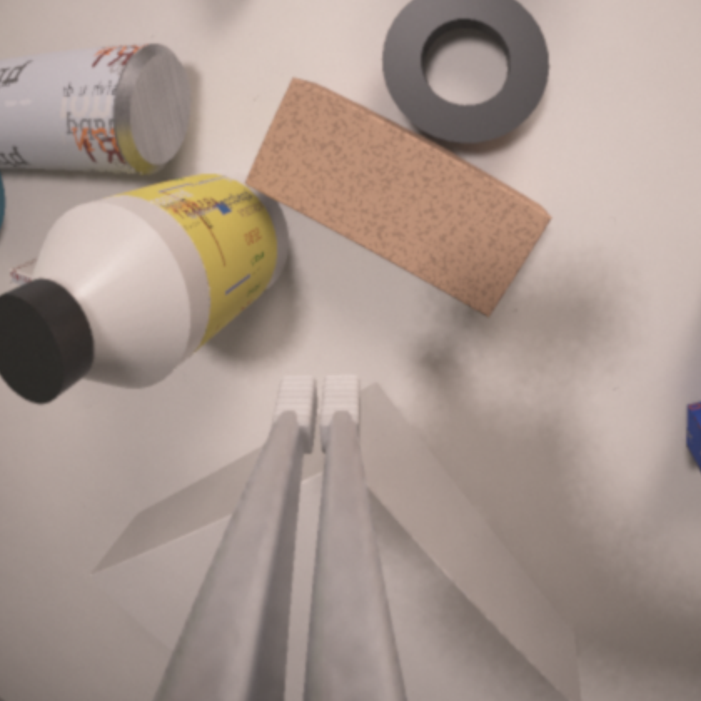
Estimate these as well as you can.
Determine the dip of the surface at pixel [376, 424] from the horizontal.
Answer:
~90°
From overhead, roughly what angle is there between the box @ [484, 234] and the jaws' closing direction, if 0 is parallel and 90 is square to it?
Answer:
~28°
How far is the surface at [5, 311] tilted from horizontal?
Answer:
~0°
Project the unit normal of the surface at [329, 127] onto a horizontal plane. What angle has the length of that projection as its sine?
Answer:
~0°
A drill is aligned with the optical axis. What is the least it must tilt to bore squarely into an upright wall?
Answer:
~63°
